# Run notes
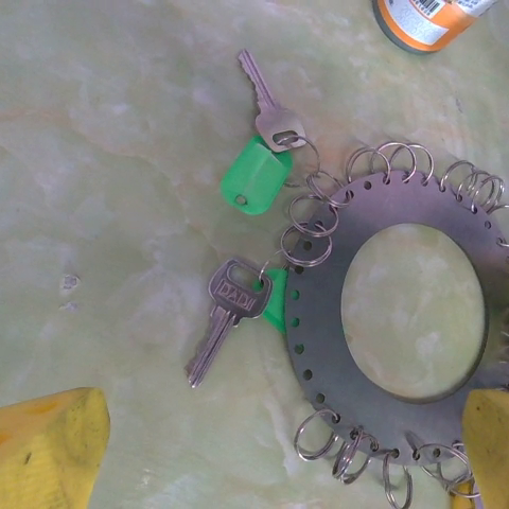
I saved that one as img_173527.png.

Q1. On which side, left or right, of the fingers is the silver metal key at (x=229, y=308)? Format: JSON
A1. {"value": "left"}

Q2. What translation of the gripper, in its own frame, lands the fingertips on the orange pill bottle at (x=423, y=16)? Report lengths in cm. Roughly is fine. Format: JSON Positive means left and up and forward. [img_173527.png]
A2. {"left_cm": -7, "up_cm": 8, "forward_cm": 17}

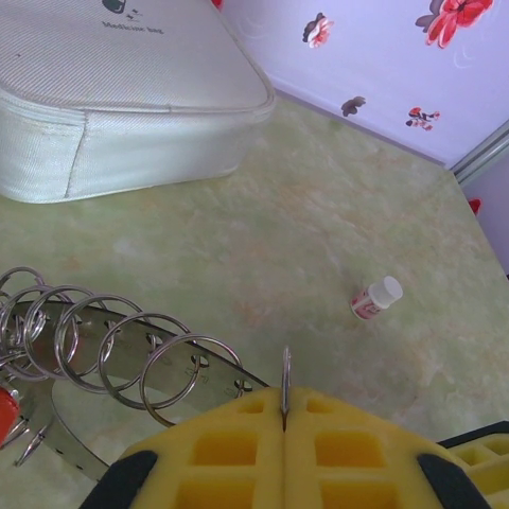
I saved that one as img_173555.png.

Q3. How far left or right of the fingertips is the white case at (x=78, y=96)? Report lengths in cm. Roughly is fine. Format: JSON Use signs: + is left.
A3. {"left_cm": 14}

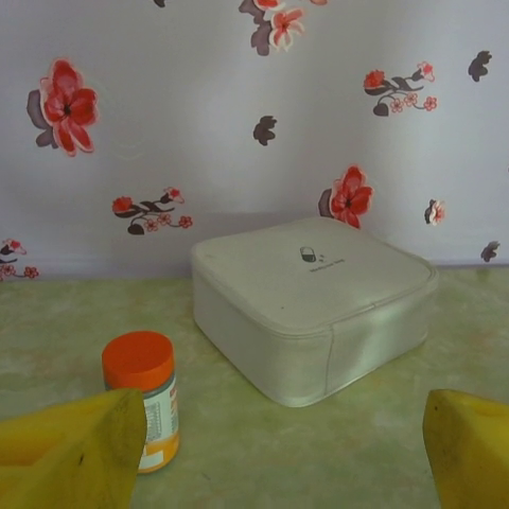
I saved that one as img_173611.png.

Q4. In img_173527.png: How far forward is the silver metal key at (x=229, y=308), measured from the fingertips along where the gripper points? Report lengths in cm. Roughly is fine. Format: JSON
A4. {"value_cm": 7}

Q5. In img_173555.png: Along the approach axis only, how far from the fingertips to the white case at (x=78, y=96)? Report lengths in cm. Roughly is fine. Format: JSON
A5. {"value_cm": 21}

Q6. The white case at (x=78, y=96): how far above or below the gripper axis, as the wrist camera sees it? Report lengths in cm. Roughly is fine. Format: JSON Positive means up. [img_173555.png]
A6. {"up_cm": 3}

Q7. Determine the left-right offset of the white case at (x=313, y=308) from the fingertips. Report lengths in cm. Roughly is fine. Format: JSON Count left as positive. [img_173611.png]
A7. {"left_cm": -3}

